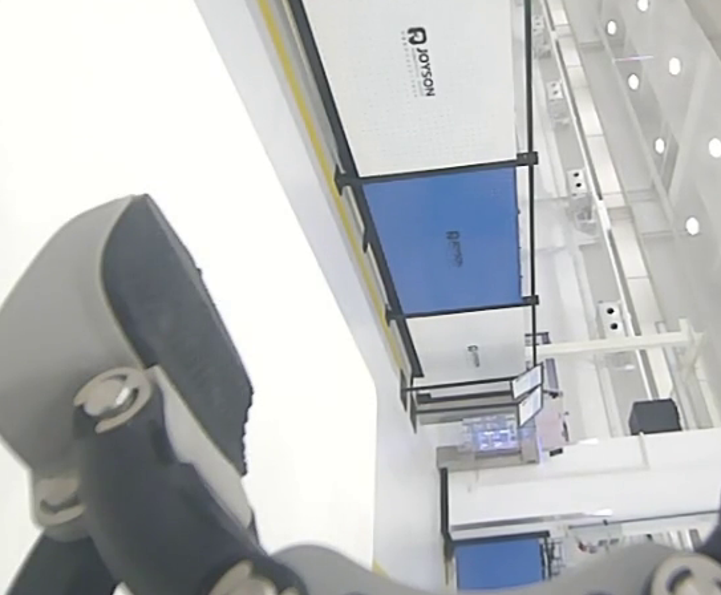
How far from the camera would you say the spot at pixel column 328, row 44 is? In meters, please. 2.4 meters
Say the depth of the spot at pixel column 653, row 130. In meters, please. 6.1 meters
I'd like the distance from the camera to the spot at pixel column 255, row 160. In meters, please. 0.6 meters
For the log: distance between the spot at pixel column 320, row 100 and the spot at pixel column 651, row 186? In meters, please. 4.8 meters
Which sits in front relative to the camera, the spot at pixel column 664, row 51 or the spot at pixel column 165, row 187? the spot at pixel column 165, row 187
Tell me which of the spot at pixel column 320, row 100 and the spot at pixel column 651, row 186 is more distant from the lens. the spot at pixel column 651, row 186
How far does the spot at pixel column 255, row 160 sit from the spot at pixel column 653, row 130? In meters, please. 6.6 meters
